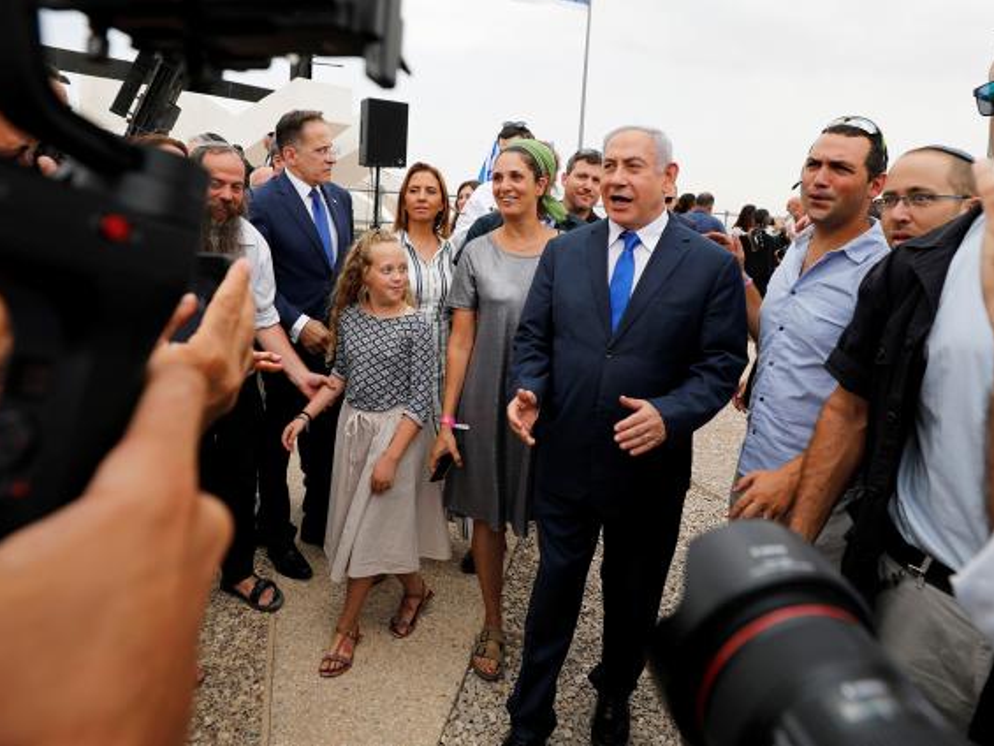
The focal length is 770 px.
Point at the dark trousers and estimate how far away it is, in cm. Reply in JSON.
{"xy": [621, 597], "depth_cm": 192.5}
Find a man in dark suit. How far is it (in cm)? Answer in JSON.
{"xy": [301, 310], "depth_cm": 292.6}
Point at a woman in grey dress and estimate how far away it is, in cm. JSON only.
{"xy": [488, 382], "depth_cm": 235.0}
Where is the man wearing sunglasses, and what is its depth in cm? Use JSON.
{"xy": [954, 373], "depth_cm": 128.8}
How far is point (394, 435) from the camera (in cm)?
227.1
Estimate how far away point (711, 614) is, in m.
0.784
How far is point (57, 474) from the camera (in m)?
0.612
